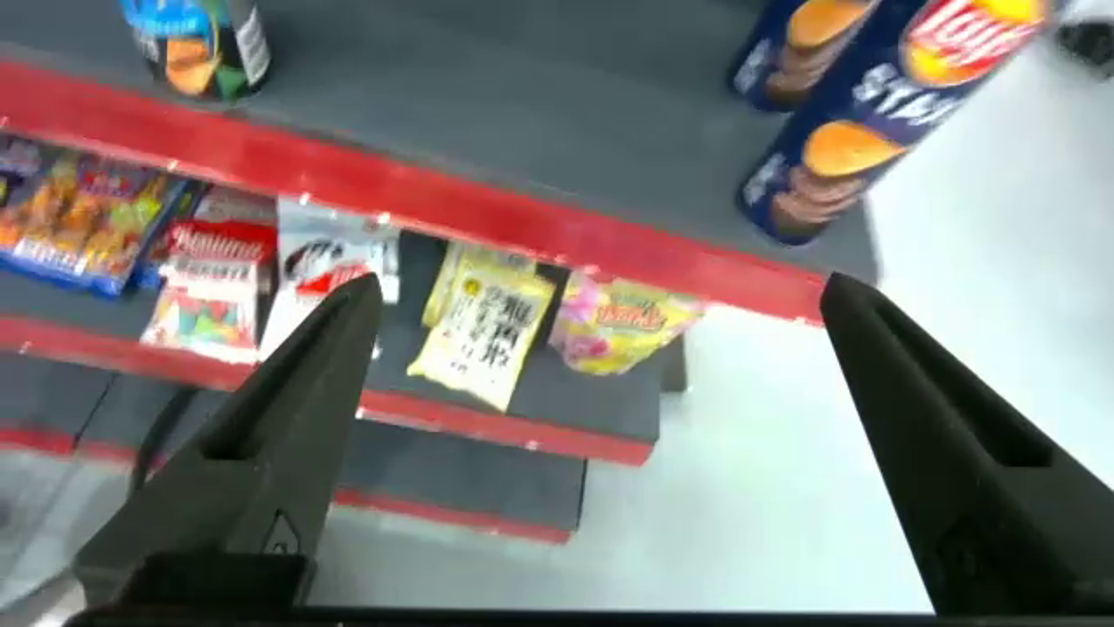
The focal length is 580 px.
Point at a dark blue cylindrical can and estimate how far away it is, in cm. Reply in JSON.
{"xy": [860, 131], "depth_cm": 30.9}
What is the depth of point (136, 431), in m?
0.986
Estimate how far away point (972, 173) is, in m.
2.054
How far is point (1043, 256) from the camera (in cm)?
199.1
